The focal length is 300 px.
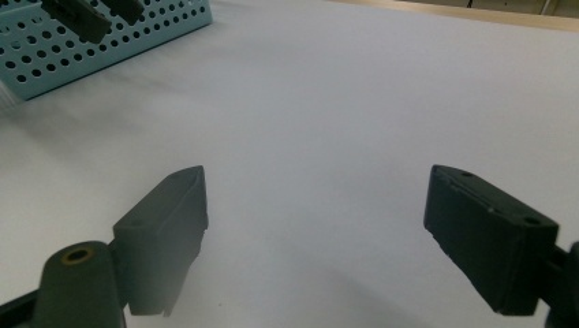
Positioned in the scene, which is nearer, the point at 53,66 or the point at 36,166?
the point at 36,166

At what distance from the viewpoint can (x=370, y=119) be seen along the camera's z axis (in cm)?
23.2

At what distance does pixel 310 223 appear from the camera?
0.556 feet

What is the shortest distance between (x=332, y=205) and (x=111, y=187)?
15.7cm

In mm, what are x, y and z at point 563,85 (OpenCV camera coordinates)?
(215, -61, 231)

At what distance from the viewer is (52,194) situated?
213 millimetres

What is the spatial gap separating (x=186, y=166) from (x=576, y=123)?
27.2 cm

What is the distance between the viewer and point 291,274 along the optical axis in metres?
0.149

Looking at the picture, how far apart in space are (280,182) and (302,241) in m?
0.046

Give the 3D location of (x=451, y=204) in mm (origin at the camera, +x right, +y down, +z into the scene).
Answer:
(46, 12, 85)

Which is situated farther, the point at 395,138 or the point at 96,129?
the point at 96,129

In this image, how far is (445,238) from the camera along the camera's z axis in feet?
0.289

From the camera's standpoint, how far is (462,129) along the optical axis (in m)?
0.211

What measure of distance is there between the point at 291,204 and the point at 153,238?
0.121 metres

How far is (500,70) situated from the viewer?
25.9cm

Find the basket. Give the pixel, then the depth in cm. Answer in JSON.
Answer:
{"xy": [74, 47], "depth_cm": 33.7}

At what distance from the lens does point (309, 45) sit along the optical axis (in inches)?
13.65

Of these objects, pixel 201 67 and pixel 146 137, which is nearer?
pixel 146 137
